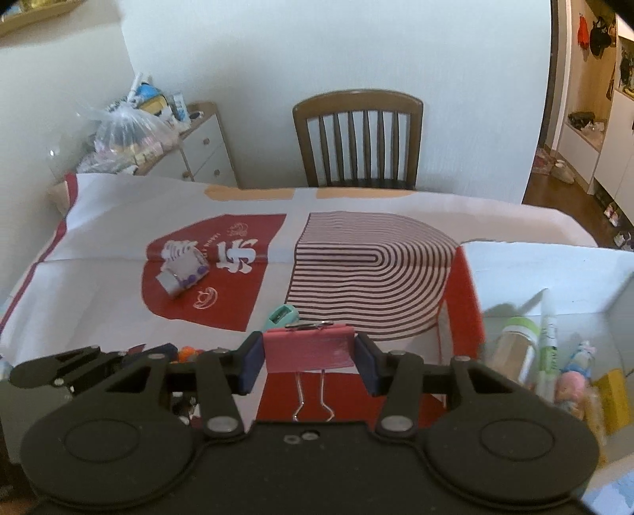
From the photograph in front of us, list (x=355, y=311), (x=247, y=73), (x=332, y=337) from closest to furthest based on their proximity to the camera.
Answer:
(x=332, y=337) < (x=355, y=311) < (x=247, y=73)

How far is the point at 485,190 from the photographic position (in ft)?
3.455

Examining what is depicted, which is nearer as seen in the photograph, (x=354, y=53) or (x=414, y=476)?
(x=414, y=476)

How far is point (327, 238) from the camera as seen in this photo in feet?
1.277

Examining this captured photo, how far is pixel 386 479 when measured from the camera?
41mm

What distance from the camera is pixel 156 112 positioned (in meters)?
0.775

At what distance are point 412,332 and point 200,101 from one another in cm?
112.7

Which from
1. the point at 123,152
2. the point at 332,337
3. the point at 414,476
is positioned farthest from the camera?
the point at 123,152

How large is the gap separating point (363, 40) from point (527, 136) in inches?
28.13

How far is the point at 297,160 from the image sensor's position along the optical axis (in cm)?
111.6

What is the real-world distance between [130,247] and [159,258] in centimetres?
9.2

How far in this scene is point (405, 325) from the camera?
295 mm

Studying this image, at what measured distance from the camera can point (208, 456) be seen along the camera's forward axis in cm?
4.6

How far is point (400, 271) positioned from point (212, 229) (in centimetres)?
29.2

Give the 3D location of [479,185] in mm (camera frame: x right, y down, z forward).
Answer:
(695, -354, 1044)

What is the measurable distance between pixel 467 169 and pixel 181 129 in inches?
41.55

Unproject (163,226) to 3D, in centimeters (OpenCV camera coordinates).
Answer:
(-27.0, -8.1, 48.5)

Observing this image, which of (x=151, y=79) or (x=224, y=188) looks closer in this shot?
(x=224, y=188)

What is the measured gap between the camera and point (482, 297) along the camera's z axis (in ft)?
0.855

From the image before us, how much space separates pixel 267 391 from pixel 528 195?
85.19 inches

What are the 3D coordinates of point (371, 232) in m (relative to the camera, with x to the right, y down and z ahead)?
(0.081, -0.051, 0.391)

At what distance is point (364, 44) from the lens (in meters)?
0.738

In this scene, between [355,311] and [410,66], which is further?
[410,66]
